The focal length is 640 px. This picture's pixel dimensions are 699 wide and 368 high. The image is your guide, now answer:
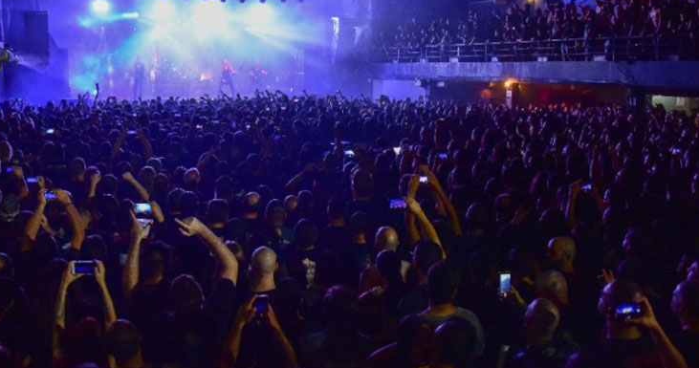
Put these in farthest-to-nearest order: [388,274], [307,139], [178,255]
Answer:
[307,139], [178,255], [388,274]

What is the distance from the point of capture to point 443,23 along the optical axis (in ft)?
96.4

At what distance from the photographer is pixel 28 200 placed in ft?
21.9

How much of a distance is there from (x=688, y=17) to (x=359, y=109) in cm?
875

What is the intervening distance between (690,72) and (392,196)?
1140 cm

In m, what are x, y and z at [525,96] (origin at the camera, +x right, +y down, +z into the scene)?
(6.76, -3.38, 24.50)

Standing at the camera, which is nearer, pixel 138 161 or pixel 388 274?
pixel 388 274

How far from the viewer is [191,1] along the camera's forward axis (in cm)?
3939

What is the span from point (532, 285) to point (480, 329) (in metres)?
0.86

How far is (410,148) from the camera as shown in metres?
9.47

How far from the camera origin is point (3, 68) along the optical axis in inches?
1014

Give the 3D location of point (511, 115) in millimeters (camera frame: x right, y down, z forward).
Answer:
(3834, -1632, 15139)

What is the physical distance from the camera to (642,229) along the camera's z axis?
14.7ft

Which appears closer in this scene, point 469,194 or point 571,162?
point 469,194

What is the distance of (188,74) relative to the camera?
4056 cm

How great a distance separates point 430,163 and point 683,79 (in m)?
9.08

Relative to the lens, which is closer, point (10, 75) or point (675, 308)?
point (675, 308)

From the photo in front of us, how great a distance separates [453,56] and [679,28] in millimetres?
10175

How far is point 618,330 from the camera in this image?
10.5 ft

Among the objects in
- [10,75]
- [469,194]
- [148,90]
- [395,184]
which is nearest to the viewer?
[469,194]

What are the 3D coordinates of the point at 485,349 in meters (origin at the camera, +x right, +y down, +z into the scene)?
(0.74, 0.90, 3.51)

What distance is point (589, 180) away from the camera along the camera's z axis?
7.88 m

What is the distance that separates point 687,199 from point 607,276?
340cm
